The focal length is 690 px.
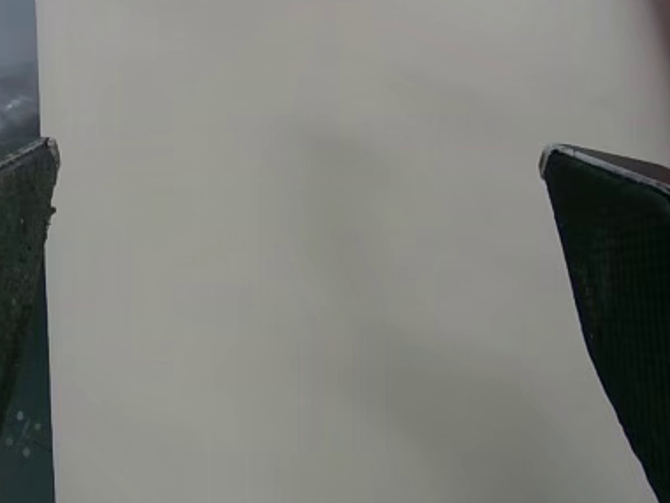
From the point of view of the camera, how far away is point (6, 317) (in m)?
0.074

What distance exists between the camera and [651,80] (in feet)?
0.542

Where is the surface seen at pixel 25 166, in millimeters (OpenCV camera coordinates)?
(-38, -11, 83)

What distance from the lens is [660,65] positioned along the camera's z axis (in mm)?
166

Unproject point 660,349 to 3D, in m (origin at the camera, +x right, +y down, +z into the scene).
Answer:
(0.034, 0.010, 0.074)

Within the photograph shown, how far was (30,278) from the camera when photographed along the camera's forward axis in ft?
0.272

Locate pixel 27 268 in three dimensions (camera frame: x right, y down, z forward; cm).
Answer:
(-3.7, 0.2, 8.2)

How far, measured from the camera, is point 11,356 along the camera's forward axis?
0.076m

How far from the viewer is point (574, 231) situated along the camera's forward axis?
0.093 meters

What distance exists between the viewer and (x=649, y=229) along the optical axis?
0.075 meters

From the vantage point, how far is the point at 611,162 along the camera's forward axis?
0.281 feet

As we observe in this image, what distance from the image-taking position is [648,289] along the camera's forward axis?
0.248ft
